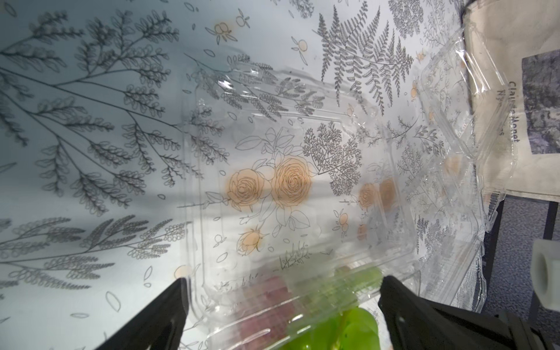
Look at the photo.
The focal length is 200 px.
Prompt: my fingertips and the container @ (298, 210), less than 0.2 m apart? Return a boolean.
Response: true

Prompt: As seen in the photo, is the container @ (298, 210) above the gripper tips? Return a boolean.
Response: true

